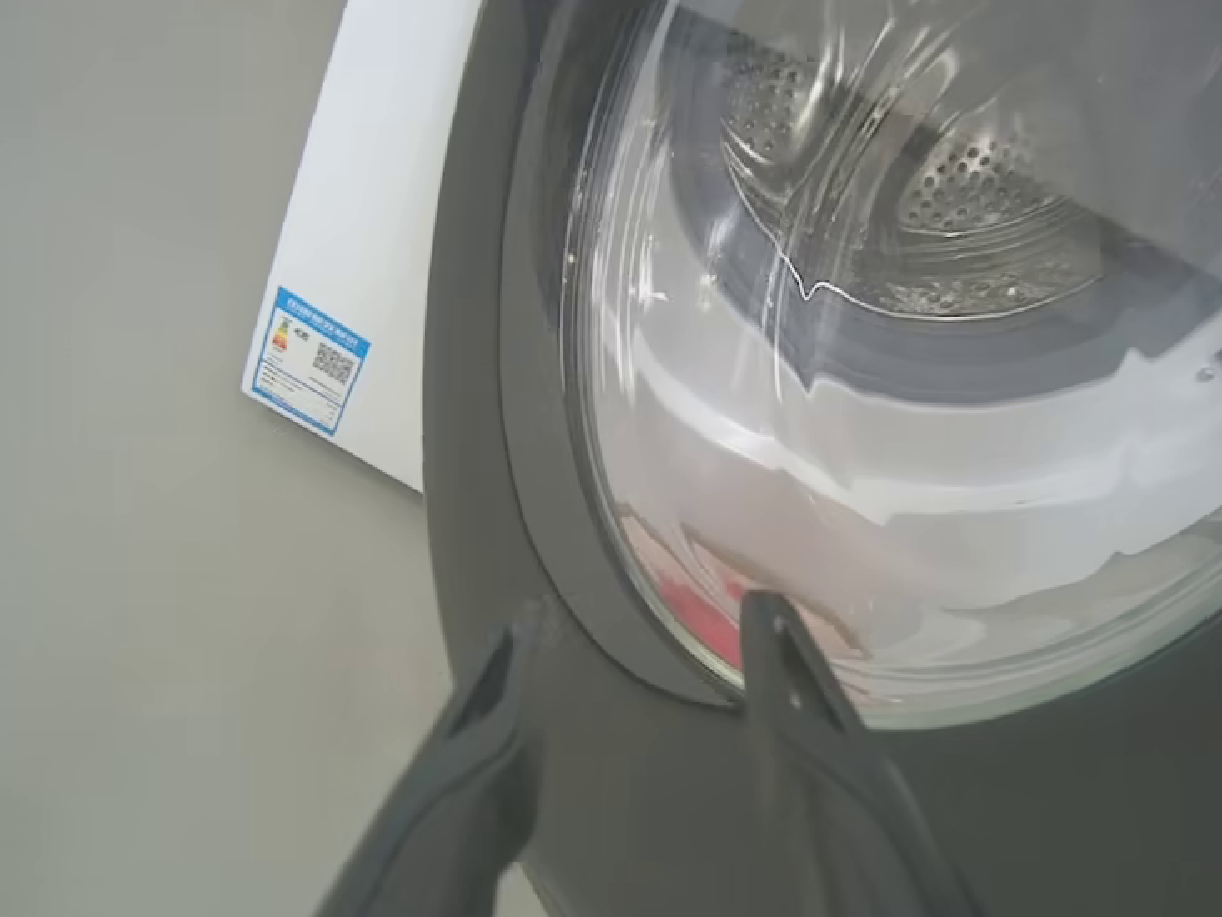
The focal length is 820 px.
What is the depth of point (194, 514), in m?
0.617
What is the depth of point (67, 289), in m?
0.652
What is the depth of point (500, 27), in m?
0.381
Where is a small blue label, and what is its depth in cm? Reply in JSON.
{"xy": [309, 359], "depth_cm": 63.3}
